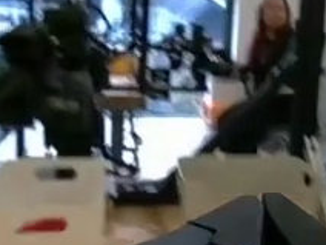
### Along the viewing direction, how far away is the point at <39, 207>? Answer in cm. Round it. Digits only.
54

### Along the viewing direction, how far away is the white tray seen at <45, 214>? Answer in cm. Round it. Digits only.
54

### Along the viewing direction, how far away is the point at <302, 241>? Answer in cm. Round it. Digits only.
8

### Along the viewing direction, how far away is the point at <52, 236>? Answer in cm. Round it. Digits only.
55

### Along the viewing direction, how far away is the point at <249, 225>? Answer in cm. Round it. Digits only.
9

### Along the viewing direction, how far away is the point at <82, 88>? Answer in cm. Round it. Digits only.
61

